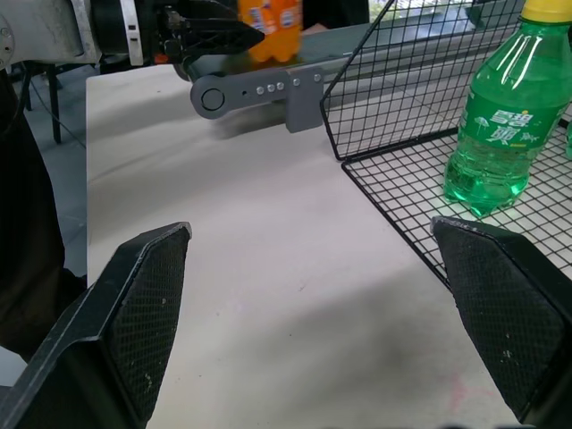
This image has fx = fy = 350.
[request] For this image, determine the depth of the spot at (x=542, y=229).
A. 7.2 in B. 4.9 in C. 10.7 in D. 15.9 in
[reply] C. 10.7 in
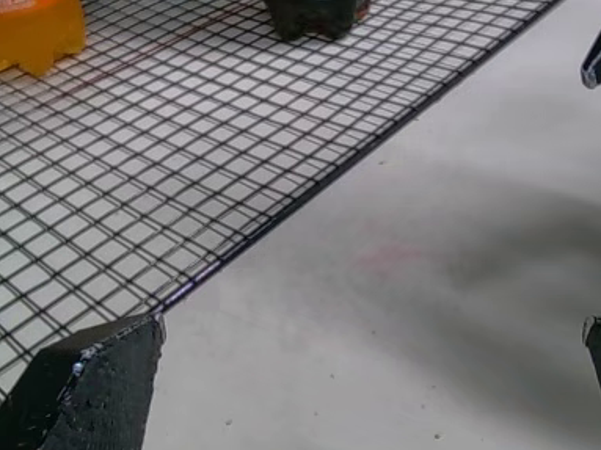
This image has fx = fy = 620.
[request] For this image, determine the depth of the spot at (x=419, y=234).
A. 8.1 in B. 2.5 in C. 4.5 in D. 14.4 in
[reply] A. 8.1 in
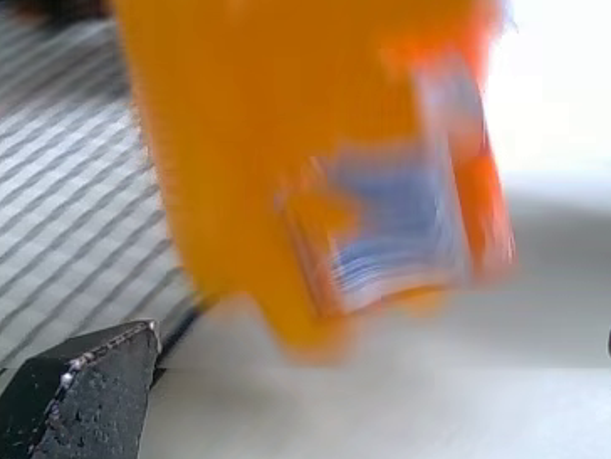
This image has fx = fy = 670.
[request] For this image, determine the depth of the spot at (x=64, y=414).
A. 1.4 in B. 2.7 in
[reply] B. 2.7 in
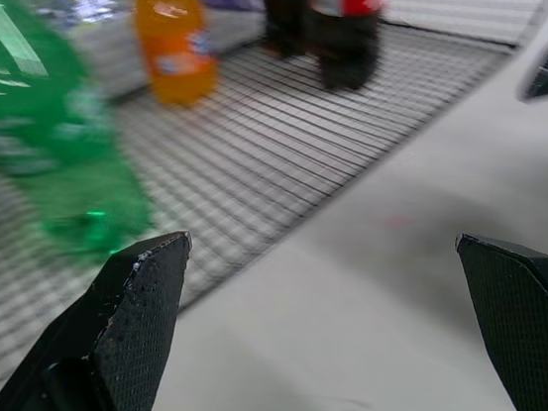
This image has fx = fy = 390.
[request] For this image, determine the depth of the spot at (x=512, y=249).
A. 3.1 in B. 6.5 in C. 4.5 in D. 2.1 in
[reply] A. 3.1 in
